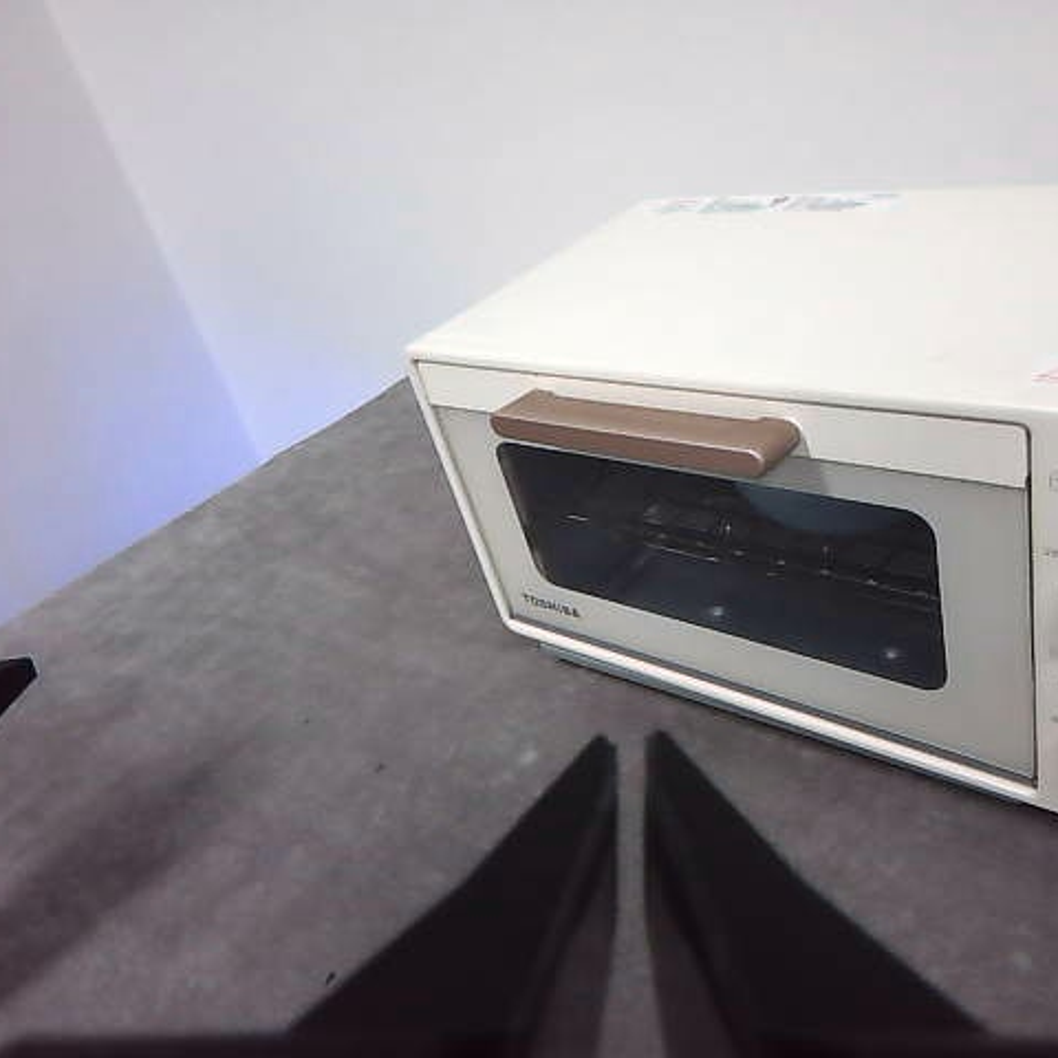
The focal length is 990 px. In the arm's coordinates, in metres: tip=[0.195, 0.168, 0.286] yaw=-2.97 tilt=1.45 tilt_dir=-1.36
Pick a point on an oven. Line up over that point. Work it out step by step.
Oven: at (873, 508)
Going straight down, the gripper lands: below the picture
Gap right in the picture ≈ 0.065 m
Gap up in the picture ≈ 0.224 m
Picture right, in the arm's axes = (cos(yaw), sin(yaw)) = (cos(-2.97), sin(-2.97)) = (-0.985, -0.171)
Picture up, in the arm's axes = (-sin(yaw), cos(yaw)) = (0.171, -0.985)
Move = gap right · picture right + gap up · picture up = 0.065 · (-0.985, -0.171) + 0.224 · (0.171, -0.985) = (-0.026, -0.232) m
Target = tip + move = (0.195, 0.168) + (-0.026, -0.232) = (0.169, -0.064) m
Length of the move = √((-0.026)² + (-0.232)²) = 0.233 m
Lined up to begin with (within 0.02 m)? 0.233 ≥ 0.02, so no
